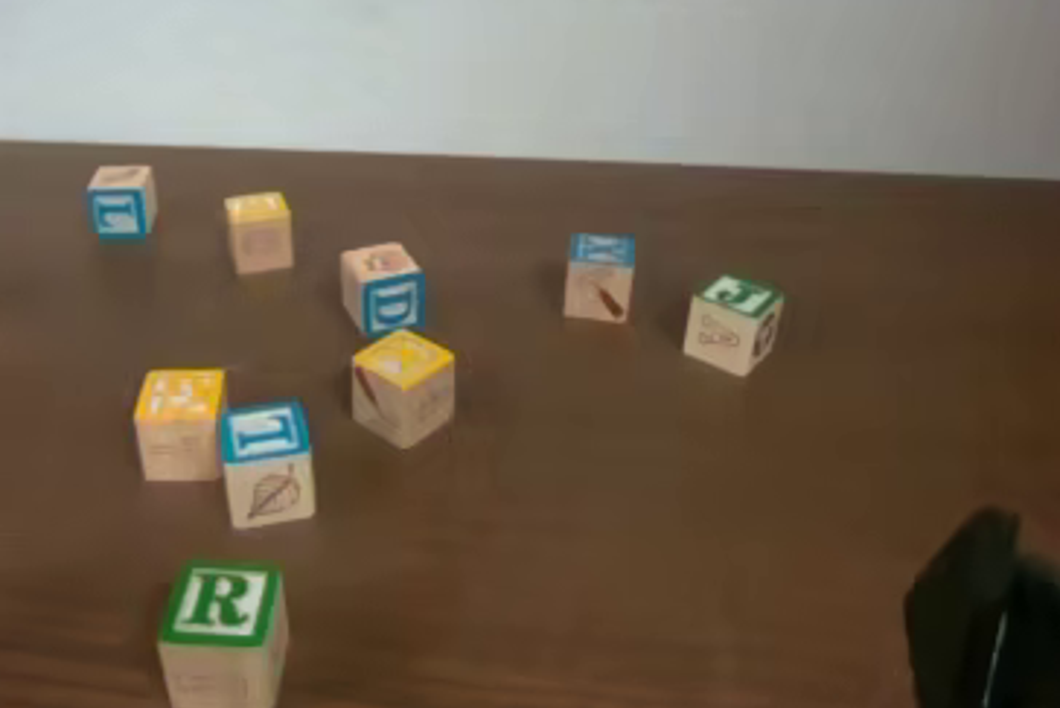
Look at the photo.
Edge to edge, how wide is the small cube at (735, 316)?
37 millimeters
